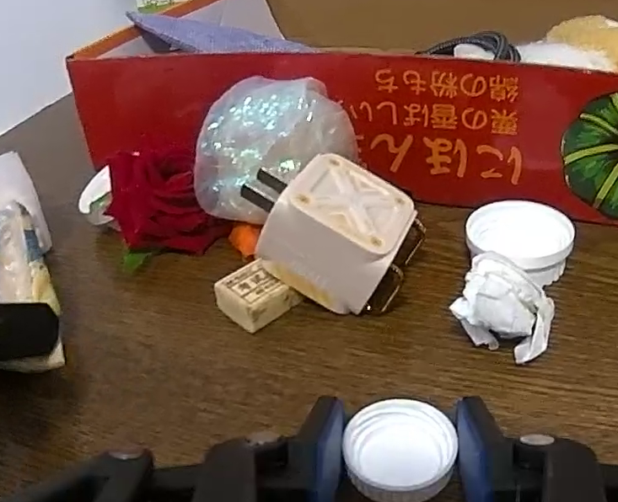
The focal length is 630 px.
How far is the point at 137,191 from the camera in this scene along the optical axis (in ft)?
0.860

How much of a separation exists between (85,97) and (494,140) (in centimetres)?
22.0

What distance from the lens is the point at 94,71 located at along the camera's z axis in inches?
12.32

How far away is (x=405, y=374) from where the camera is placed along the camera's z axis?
0.644ft

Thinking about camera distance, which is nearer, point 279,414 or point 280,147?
point 279,414

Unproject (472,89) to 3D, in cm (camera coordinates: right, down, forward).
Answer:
(6.4, -6.5, 23.9)

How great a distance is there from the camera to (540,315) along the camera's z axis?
18.5 centimetres

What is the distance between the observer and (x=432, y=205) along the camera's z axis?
28.1 cm

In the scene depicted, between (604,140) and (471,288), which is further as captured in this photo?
(604,140)

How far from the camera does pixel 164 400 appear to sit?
20.0cm

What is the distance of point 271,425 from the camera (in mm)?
186

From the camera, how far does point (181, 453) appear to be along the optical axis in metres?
0.180

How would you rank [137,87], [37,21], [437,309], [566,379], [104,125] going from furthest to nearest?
1. [37,21]
2. [104,125]
3. [137,87]
4. [437,309]
5. [566,379]

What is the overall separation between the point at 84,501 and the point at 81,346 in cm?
15.7

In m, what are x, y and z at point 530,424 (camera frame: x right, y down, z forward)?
(0.064, 0.051, 0.171)

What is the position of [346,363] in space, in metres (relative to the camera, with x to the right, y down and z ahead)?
(0.012, 0.037, 0.204)

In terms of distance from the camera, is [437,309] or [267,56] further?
[267,56]

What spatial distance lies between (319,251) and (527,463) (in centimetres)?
12.6

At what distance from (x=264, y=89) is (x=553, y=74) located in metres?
0.112

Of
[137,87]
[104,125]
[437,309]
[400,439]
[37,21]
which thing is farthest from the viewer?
[37,21]

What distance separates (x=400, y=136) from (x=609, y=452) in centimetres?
15.9

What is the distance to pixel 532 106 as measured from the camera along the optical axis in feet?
0.764
